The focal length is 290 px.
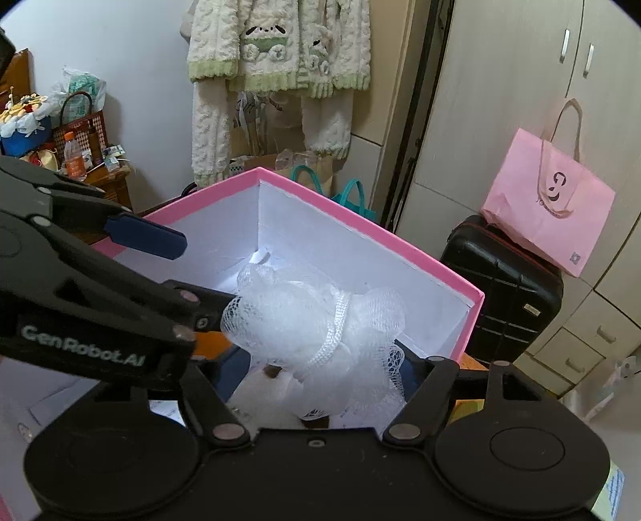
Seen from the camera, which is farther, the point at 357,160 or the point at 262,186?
the point at 357,160

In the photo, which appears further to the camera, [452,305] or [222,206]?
[222,206]

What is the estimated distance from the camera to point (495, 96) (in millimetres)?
572

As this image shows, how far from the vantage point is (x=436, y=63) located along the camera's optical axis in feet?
2.11

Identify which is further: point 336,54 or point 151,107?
point 151,107

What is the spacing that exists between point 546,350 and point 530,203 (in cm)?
61.6

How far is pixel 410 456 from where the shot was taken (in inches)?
1.97

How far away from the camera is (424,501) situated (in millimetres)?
37

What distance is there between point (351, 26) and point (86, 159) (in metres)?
0.94

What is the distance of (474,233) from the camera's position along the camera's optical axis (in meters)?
0.68

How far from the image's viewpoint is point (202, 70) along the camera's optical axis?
1.803ft

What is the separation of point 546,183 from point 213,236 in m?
0.74

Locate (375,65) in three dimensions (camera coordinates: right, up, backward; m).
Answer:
(0.201, 0.726, -0.818)

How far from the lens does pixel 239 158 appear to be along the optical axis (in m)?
1.06

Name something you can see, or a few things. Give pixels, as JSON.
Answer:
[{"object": "white mesh bath pouf", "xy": [312, 320]}]

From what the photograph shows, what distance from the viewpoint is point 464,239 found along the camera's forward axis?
67.5 cm

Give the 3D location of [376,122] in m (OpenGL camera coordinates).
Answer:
(0.216, 0.562, -0.952)

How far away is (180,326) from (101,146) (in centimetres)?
115.2
